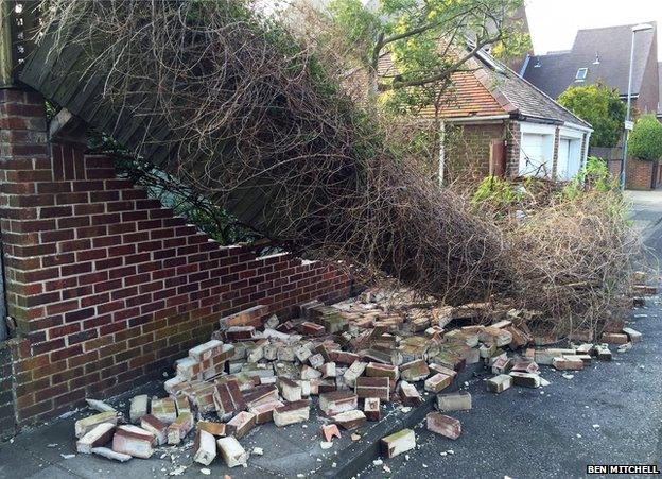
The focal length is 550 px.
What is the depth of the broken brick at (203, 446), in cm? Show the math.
Opposite edges: (209, 432), (203, 465)
Physical span ≈ 20.3 cm
Span in pixels = √((209 - 203)² + (465 - 432)²) = 34 px
Distance from the camera = focal length × physical span / span in pixels = 550 × 20.3 / 34 = 328.4 cm
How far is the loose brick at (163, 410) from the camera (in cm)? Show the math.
Opposite edges: (166, 397), (166, 423)
Physical span ≈ 17.6 cm
Span in pixels = 423 - 397 = 26 px
Distance from the camera = focal length × physical span / span in pixels = 550 × 17.6 / 26 = 372.3 cm
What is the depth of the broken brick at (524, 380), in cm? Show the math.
Opposite edges: (509, 375), (540, 378)
Physical span ≈ 27.7 cm
Span in pixels = √((540 - 509)² + (378 - 375)²) = 31 px
Distance from the camera = focal length × physical span / span in pixels = 550 × 27.7 / 31 = 491.5 cm
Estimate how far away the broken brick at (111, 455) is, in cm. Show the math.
Opposite edges: (92, 448), (129, 460)
Physical span ≈ 23.2 cm
Span in pixels = √((129 - 92)² + (460 - 448)²) = 39 px
Distance from the camera = focal length × physical span / span in pixels = 550 × 23.2 / 39 = 327.2 cm
